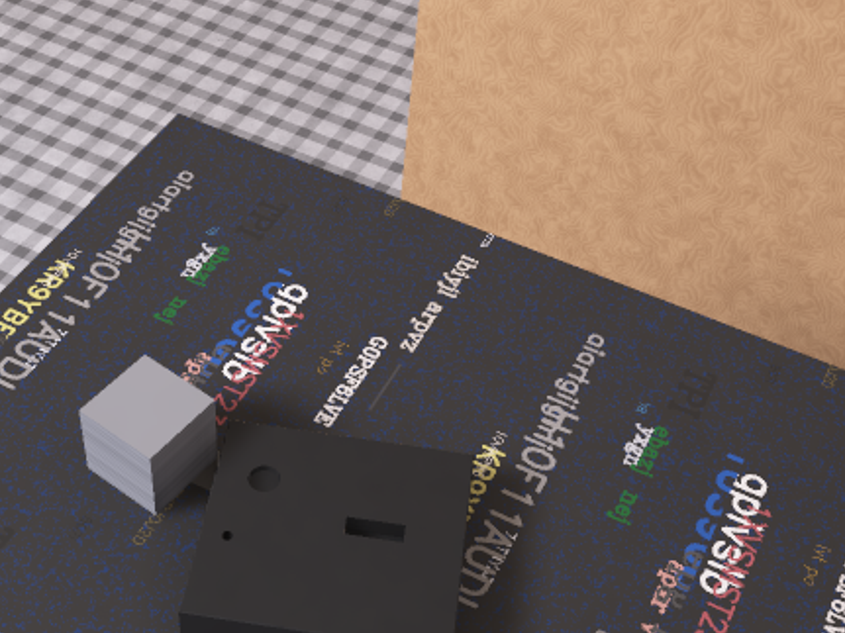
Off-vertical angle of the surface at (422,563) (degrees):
90°
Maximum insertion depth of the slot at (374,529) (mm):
8 mm
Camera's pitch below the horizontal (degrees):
47°
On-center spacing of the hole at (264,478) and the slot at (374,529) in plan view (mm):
46 mm
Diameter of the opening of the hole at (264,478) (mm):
12 mm
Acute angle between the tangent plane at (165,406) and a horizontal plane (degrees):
0°
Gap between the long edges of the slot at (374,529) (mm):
8 mm
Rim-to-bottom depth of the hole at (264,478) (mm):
3 mm
